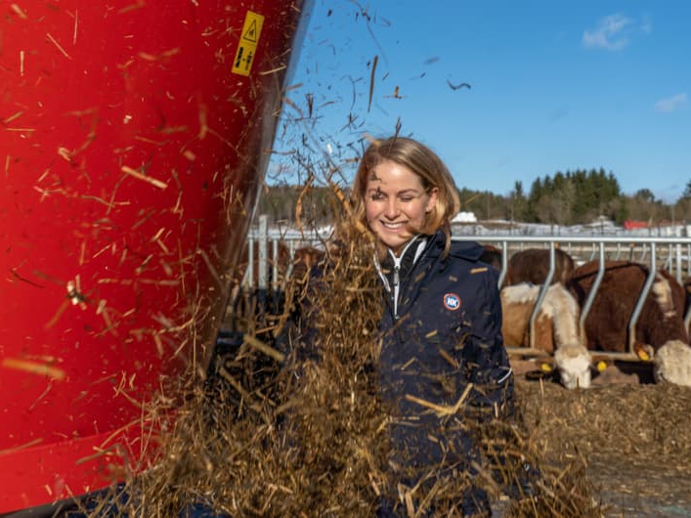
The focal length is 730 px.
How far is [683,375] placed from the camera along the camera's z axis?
632cm

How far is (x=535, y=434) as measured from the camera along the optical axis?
194 centimetres

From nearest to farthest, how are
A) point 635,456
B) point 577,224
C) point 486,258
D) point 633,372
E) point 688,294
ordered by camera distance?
point 635,456
point 633,372
point 688,294
point 486,258
point 577,224

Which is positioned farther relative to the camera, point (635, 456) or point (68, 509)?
point (635, 456)

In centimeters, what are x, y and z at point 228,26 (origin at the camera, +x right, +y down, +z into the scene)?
(-27, -53, 167)

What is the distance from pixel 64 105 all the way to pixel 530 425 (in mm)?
1444

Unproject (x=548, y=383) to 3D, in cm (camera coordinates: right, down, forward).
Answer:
(178, 109, 648)

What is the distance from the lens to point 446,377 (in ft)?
6.59

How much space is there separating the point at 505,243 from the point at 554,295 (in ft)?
2.46

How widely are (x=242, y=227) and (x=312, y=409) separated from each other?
52 cm

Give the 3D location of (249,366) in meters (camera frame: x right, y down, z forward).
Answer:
(-0.24, 0.27, 1.85)

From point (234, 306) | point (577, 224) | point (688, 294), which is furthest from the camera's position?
point (577, 224)

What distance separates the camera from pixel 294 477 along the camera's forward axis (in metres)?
1.68

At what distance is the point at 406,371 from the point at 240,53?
0.92m

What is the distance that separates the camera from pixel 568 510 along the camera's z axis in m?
1.81

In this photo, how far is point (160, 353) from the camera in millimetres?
1700

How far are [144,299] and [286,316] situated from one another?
354 millimetres

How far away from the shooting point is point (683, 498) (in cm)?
362

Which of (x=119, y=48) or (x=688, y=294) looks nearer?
(x=119, y=48)

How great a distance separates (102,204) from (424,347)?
0.96m

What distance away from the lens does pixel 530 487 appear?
1879 millimetres

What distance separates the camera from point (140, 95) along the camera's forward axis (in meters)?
1.55

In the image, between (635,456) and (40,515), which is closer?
(40,515)
